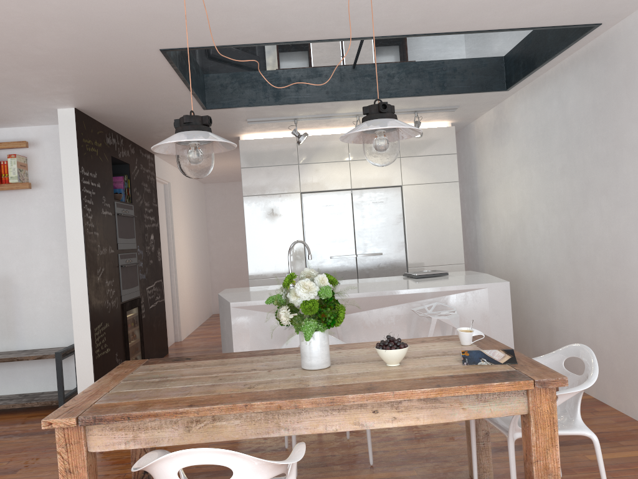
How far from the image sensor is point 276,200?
6069 millimetres

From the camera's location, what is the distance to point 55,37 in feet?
9.93

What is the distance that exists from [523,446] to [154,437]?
140 cm

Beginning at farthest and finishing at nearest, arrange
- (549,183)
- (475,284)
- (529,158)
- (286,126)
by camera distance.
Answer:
1. (286,126)
2. (529,158)
3. (549,183)
4. (475,284)

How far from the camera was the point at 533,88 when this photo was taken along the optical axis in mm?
4680

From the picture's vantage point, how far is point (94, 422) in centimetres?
196

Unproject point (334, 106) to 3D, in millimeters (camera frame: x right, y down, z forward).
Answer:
(146, -1225, 5087)

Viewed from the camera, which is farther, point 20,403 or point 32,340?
point 32,340

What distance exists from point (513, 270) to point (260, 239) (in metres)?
2.65

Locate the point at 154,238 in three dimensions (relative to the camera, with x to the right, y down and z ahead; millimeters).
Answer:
(-1988, -11, 6691)

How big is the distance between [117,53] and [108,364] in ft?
8.97

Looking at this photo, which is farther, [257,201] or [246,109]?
[257,201]

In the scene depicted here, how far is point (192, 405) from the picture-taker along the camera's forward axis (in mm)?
2006

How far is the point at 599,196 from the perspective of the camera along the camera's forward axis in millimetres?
3789

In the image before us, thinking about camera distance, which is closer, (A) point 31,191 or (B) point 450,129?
(A) point 31,191

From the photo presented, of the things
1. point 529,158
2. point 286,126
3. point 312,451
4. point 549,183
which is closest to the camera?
point 312,451

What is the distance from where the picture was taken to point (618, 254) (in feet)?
11.8

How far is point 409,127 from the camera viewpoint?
233cm

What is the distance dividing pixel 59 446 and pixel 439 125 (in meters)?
5.27

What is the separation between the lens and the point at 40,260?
5.02 m

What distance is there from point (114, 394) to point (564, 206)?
3.53 meters

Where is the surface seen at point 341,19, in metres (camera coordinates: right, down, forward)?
(0.12, -1.22, 3.07)

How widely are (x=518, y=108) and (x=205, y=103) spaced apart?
2807 mm
